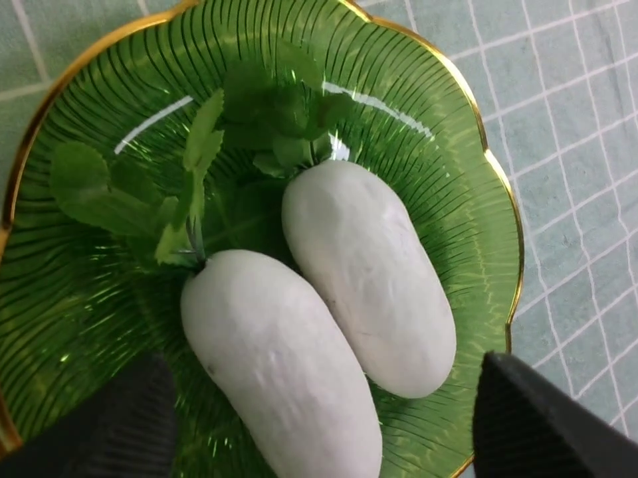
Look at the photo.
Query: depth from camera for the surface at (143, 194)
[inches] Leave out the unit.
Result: 8.4
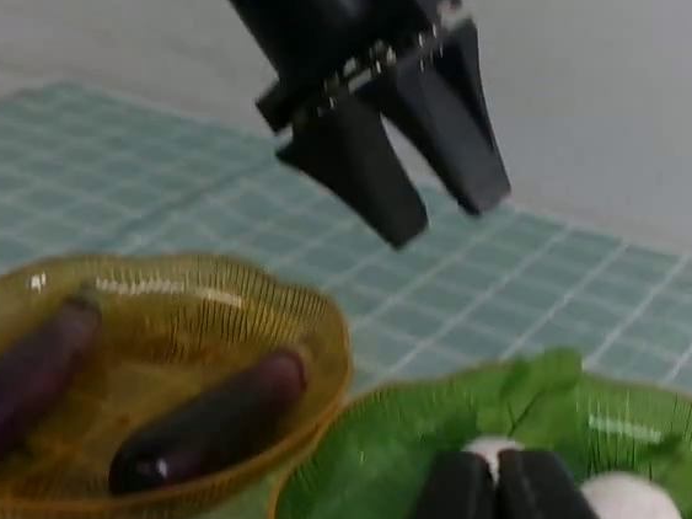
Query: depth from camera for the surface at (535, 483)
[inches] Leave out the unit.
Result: 4.1
